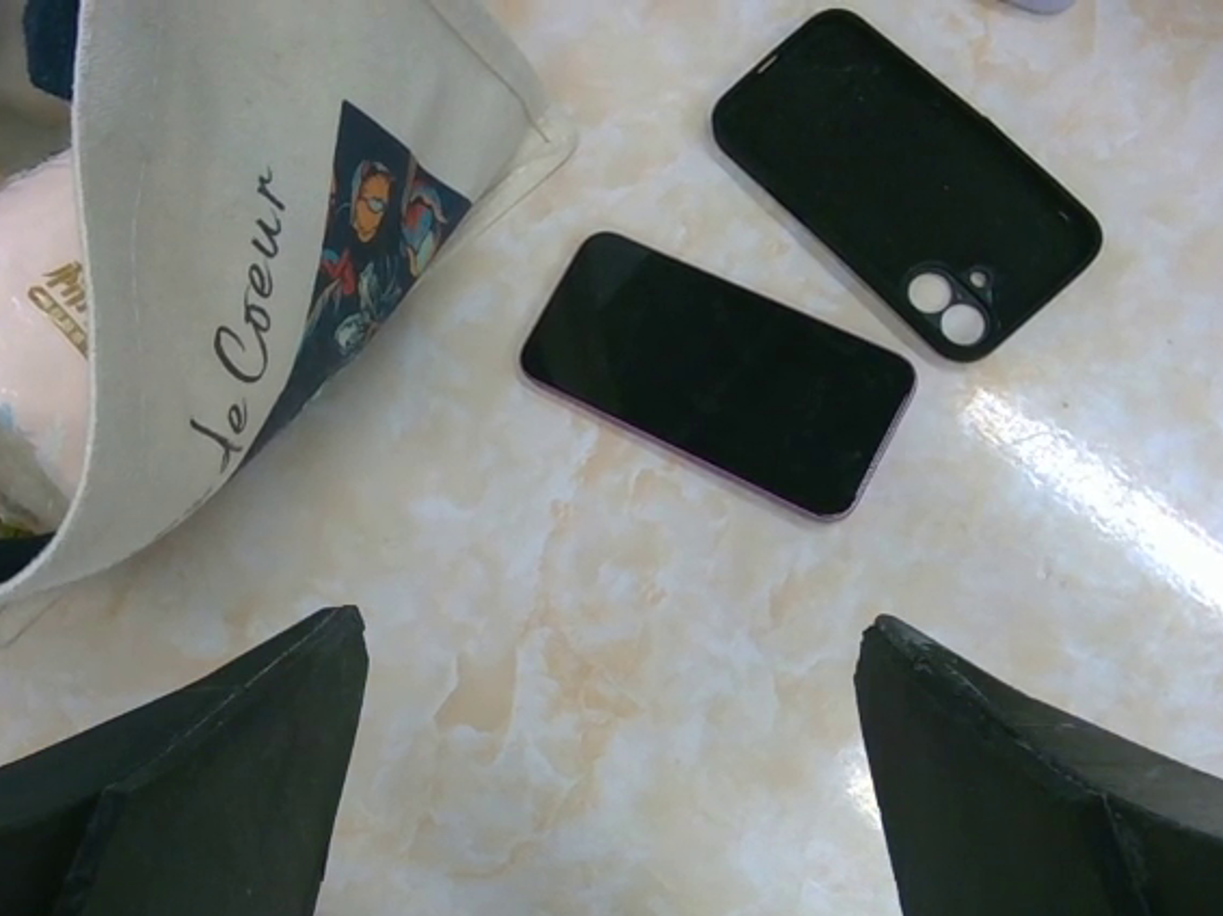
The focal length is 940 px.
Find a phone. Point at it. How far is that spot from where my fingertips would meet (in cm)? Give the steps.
Where the fingertips would meet: pixel (600, 640), depth ≈ 14.9 cm
Phone: pixel (759, 389), depth ≈ 36.4 cm
Forward = object depth - fingertip depth = 36.4 - 14.9 = 21.5 cm
Right of the fingertips ≈ 6.2 cm
Down from the fingertips ≈ -6.9 cm
Distance = √(forward² + right² + down²) = √(21.5² + 6.2² + (-6.9)²) = 23.4 cm
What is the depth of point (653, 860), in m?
0.35
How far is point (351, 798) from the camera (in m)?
0.37
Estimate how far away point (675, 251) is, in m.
0.39
